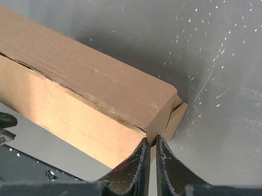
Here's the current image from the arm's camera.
Operator: From the tips of the fingers, how far forward along the approach axis is the box @ x=87, y=83?
A. 9 cm
B. 6 cm
C. 2 cm
D. 3 cm
Robot: D.
Operator: Is the box @ x=87, y=83 right of the gripper or left of it?
A. right
B. left
Robot: B.
